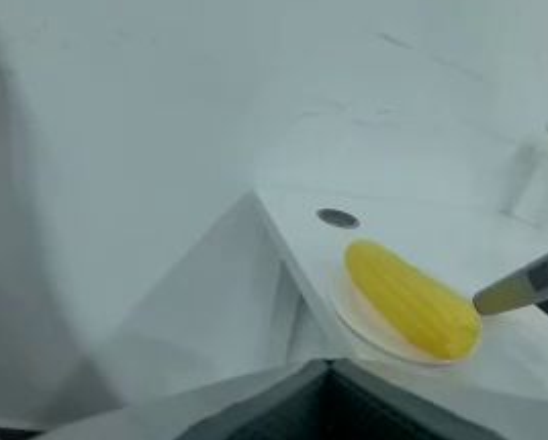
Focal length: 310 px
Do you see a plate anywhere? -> yes
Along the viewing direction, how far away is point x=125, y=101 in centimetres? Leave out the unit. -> 44.5
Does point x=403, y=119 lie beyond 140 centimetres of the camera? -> no
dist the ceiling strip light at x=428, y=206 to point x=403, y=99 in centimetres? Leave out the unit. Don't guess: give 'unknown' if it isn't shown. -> unknown
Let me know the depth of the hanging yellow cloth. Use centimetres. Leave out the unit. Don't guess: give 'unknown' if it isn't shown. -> unknown
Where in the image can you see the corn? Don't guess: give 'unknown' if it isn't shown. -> x=412, y=301
